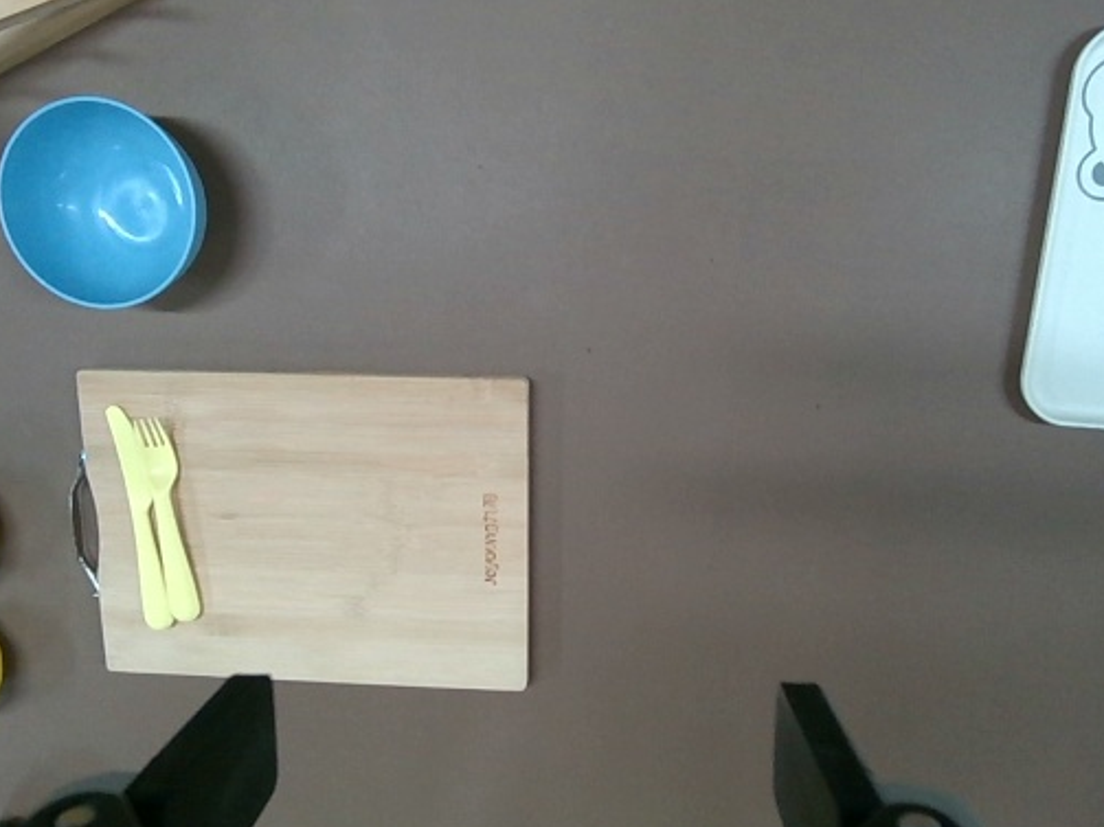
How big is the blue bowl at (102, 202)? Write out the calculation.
Actual size ≈ 13.0 cm
Edges: (29, 272), (167, 134)
Apparent size = sqrt((167 - 29)^2 + (272 - 134)^2) = 195 px
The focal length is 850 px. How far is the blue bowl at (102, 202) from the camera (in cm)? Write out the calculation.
Depth = focal length * actual size / apparent size = 850 * 13.0 / 195 = 56.7 cm
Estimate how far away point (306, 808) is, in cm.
67.9
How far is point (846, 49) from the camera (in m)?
0.559
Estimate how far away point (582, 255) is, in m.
0.591
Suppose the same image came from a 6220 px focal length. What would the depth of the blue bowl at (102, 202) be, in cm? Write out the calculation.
Depth = focal length * actual size / apparent size = 6220 * 13.0 / 195 = 414.7 cm
